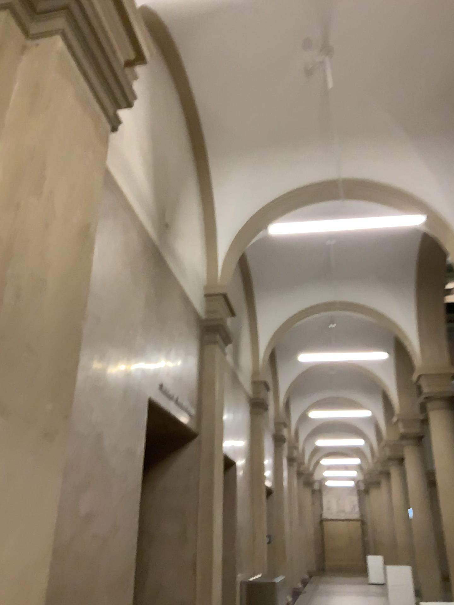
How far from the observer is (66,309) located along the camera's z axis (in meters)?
2.40

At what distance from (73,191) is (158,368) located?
240 centimetres

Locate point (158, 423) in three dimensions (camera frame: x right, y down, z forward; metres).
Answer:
(-0.65, 1.13, 4.72)

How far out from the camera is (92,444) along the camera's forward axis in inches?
132

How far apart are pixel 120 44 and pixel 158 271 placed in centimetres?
217

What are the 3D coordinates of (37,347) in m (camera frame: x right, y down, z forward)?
(-0.80, 0.20, 2.14)

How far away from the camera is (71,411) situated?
9.31 feet

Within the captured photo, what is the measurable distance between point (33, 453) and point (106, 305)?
5.80 ft

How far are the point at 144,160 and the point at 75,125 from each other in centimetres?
206

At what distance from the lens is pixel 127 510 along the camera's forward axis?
3910mm

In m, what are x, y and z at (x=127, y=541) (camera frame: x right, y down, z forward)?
(-0.76, 1.83, 3.88)

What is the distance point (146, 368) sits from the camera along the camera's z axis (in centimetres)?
441

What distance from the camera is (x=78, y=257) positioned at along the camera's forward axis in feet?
8.34

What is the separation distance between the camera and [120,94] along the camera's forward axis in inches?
124

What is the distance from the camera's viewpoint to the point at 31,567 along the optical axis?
198cm

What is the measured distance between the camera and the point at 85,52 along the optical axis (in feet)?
9.17
